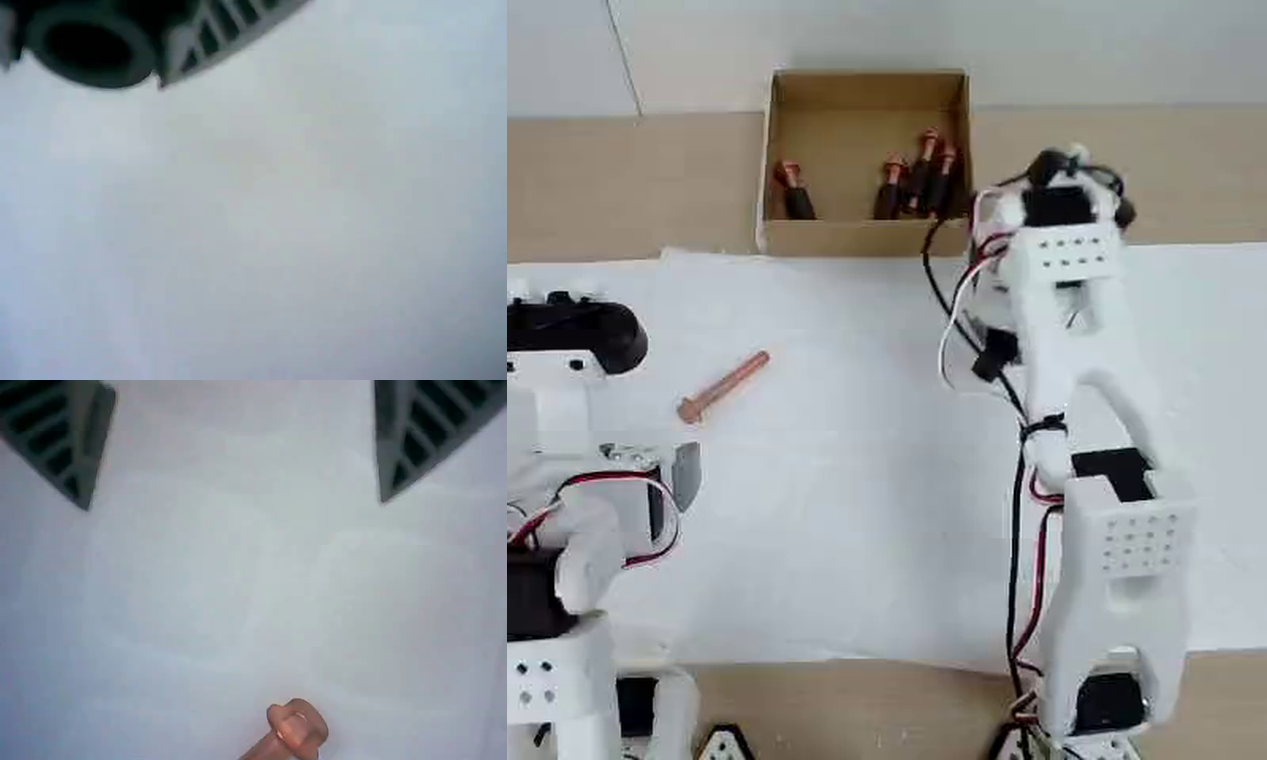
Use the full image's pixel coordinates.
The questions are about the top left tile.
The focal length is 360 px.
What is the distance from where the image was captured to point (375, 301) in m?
0.19

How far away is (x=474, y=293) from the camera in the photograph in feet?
0.60

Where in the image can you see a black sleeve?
[86, 47]

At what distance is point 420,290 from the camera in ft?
0.61

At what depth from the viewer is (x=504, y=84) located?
141 mm
